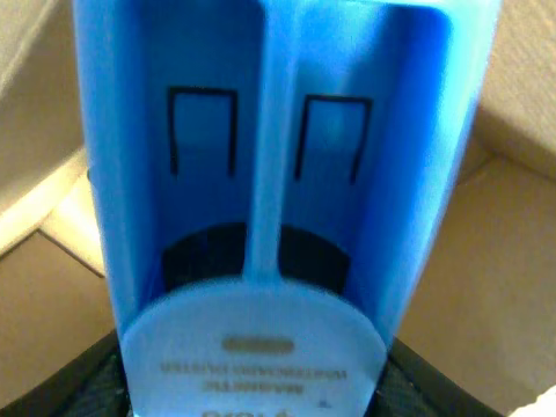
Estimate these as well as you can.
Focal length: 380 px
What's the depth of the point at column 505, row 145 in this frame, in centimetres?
The camera is 14.3cm from the point at column 505, row 145.
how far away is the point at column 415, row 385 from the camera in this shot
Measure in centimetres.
Roughly 6.7cm from the viewpoint.
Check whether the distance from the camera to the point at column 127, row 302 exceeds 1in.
Yes.
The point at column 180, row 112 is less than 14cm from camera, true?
Yes.
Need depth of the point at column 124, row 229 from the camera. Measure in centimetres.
The point at column 124, row 229 sits about 5.9cm away.
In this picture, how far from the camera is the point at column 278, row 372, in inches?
Estimated at 2.7in.
